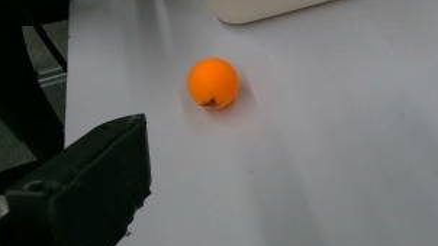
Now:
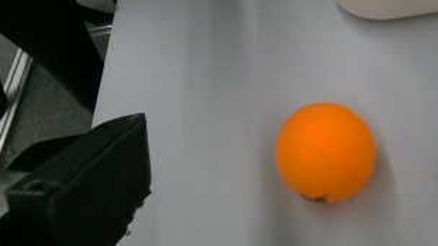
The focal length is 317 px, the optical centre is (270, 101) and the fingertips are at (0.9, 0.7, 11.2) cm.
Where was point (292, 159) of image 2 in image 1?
[194, 84]
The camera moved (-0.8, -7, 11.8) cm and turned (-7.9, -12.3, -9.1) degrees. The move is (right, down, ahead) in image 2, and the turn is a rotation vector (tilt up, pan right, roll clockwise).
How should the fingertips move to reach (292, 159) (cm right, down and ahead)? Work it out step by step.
Same point in image 1: (194, 84)
Lens distortion: small
Without the rotation = (194, 84) rotated by (7.9, 12.3, 9.1) degrees = (270, 34)
Disparity in y = 34 - 159 = -125 px
Pixels from centre = 34 - 101 = -67 px
Depth = (focal length * move down - pixels from centre * move ahead) / disparity = (317 * (-7) - (-67) * 11.8) / (-125) = (-2219 - (-790.6)) / (-125) = -1428.4 / (-125) = 11.4 cm
Right of the camera = (x - centre x) * depth / focal length = (292 - 270) * 11.4 / 317 = 0.8 cm
Down from the camera = (y - centre y) * depth / focal length = (159 - 101) * 11.4 / 317 = 2.1 cm
Offset = (right, down, depth) - fingertips = (0.8, 2.1, 11.4) - (0.9, 0.7, 11.2) = (-0.1, 1.4, 0.2) cm
Would the fingertips close on that exact spot? maybe
